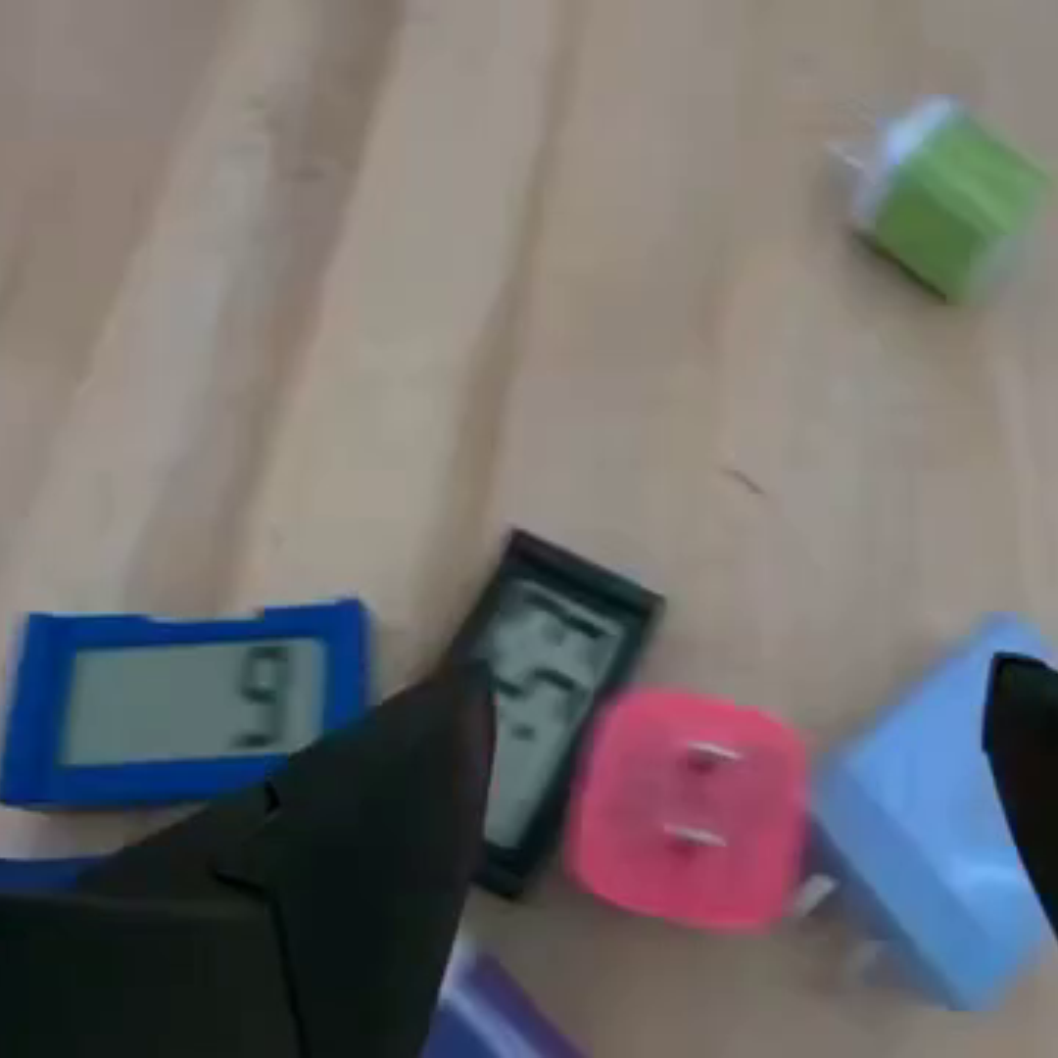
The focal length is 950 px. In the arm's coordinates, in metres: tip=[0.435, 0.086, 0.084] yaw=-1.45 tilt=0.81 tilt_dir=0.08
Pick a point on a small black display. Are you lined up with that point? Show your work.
Small black display: pixel (553, 686)
Where the gripper would land if it went straight down: (702, 770)
Offset right in the picture ≈ -0.024 m
Offset up in the picture ≈ 0.020 m
Picture right, in the arm's axes = (cos(yaw), sin(yaw)) = (cos(-1.45), sin(-1.45)) = (0.121, -0.993)
Picture up, in the arm's axes = (-sin(yaw), cos(yaw)) = (0.993, 0.121)
Move = offset right * picture right + offset up * picture up = -0.024 * (0.121, -0.993) + 0.020 * (0.993, 0.121) = (0.017, 0.026) m
New position = tip + move = (0.435, 0.086) + (0.017, 0.026) = (0.452, 0.112) m
Length of the move = sqrt(0.017^2 + 0.026^2) = 0.031 m
Lined up (within 0.02 m)? 0.031 >= 0.02, so no
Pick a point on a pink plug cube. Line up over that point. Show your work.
Pink plug cube: pixel (695, 809)
Where the gripper would land if it went straight down: (702, 770)
Offset right in the picture ≈ -0.001 m
Offset up in the picture ≈ -0.006 m
Picture right, in the arm's axes = (cos(yaw), sin(yaw)) = (cos(-1.45), sin(-1.45)) = (0.121, -0.993)
Picture up, in the arm's axes = (-sin(yaw), cos(yaw)) = (0.993, 0.121)
Move = offset right * picture right + offset up * picture up = -0.001 * (0.121, -0.993) + (-0.006) * (0.993, 0.121) = (-0.006, 0.000) m
New position = tip + move = (0.435, 0.086) + (-0.006, 0.000) = (0.429, 0.086) m
Length of the move = sqrt((-0.006)^2 + 0.000^2) = 0.006 m
Already lined up (within 0.02 m)? 0.006 < 0.02, so yes
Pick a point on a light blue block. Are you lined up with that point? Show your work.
Light blue block: pixel (950, 839)
Where the gripper would land if it went straight down: (702, 770)
Offset right in the picture ≈ 0.043 m
Offset up in the picture ≈ -0.007 m
Picture right, in the arm's axes = (cos(yaw), sin(yaw)) = (cos(-1.45), sin(-1.45)) = (0.121, -0.993)
Picture up, in the arm's axes = (-sin(yaw), cos(yaw)) = (0.993, 0.121)
Move = offset right * picture right + offset up * picture up = 0.043 * (0.121, -0.993) + (-0.007) * (0.993, 0.121) = (-0.002, -0.044) m
New position = tip + move = (0.435, 0.086) + (-0.002, -0.044) = (0.433, 0.042) m
Length of the move = sqrt((-0.002)^2 + (-0.044)^2) = 0.044 m
Lined up (within 0.02 m)? 0.044 >= 0.02, so no
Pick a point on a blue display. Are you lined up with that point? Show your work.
Blue display: pixel (186, 706)
Where the gripper would land if it went straight down: (702, 770)
Offset right in the picture ≈ -0.089 m
Offset up in the picture ≈ 0.015 m
Picture right, in the arm's axes = (cos(yaw), sin(yaw)) = (cos(-1.45), sin(-1.45)) = (0.121, -0.993)
Picture up, in the arm's axes = (-sin(yaw), cos(yaw)) = (0.993, 0.121)
Move = offset right * picture right + offset up * picture up = -0.089 * (0.121, -0.993) + 0.015 * (0.993, 0.121) = (0.004, 0.090) m
New position = tip + move = (0.435, 0.086) + (0.004, 0.090) = (0.439, 0.176) m
Length of the move = sqrt(0.004^2 + 0.090^2) = 0.090 m
Lined up (within 0.02 m)? 0.090 >= 0.02, so no
